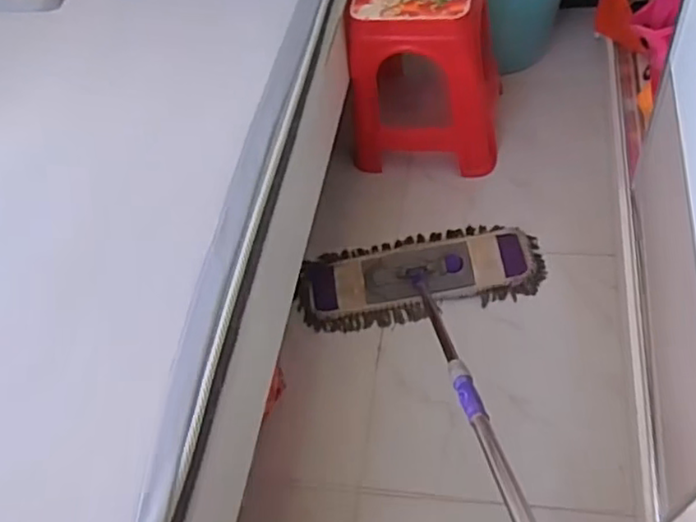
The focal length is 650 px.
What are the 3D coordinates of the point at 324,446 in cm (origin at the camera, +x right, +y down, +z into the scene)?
(-4.6, 40.9, 145.0)

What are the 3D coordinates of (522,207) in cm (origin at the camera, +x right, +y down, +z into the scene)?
(46.0, -13.9, 166.1)

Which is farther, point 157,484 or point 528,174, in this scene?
point 528,174

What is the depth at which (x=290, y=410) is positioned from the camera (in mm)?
1504

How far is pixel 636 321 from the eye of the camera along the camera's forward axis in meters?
1.340

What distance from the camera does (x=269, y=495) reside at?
4.576 feet

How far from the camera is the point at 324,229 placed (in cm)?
172.3

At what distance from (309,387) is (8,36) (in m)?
1.135

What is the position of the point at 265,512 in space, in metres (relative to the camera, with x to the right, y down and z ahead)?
(-0.164, 0.522, 1.377)

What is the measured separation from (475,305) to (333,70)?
0.638m

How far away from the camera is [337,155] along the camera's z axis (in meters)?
1.760

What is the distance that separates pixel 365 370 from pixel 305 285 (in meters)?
0.269

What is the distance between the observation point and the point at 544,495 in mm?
1288

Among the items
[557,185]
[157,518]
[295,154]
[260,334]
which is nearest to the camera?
[157,518]

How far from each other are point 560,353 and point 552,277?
202mm

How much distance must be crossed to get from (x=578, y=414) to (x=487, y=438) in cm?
53.7

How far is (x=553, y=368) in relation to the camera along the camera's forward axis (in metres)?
1.401

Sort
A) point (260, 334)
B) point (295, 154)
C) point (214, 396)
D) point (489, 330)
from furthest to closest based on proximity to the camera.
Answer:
point (489, 330)
point (295, 154)
point (260, 334)
point (214, 396)

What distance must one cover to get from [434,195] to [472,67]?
36.0cm

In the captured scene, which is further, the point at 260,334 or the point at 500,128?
the point at 500,128

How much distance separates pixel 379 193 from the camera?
1737 mm

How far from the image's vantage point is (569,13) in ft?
6.382

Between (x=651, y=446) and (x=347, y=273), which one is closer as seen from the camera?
(x=651, y=446)
